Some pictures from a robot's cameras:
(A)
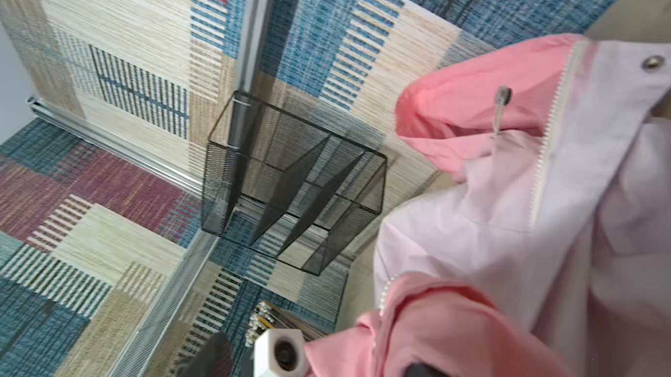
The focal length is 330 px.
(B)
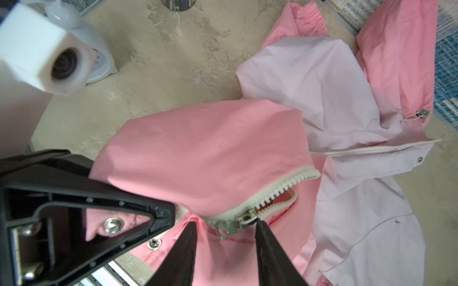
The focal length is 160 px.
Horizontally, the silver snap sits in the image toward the left.
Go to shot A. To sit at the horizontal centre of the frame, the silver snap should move left.
